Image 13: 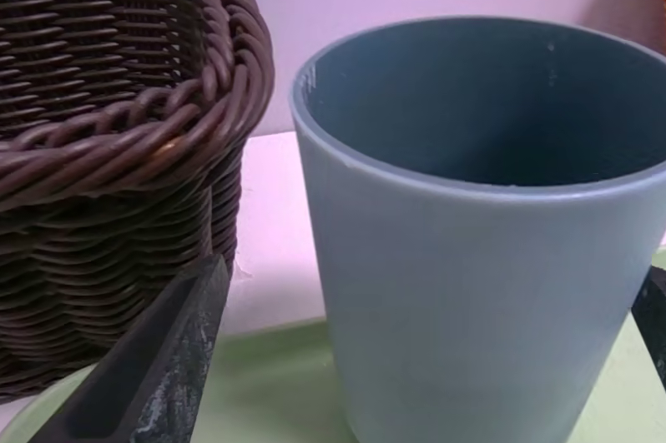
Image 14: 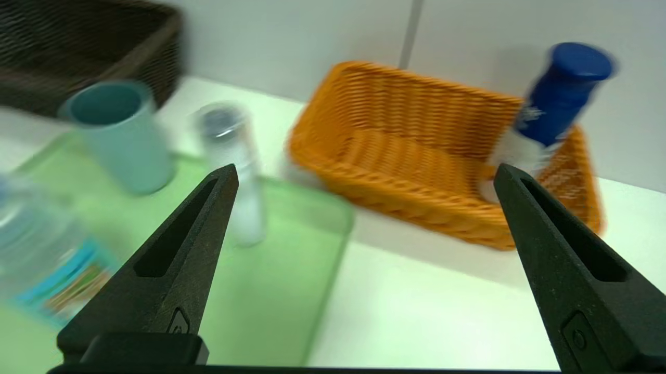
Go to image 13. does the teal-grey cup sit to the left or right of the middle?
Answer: right
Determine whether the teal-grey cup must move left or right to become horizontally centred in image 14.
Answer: right
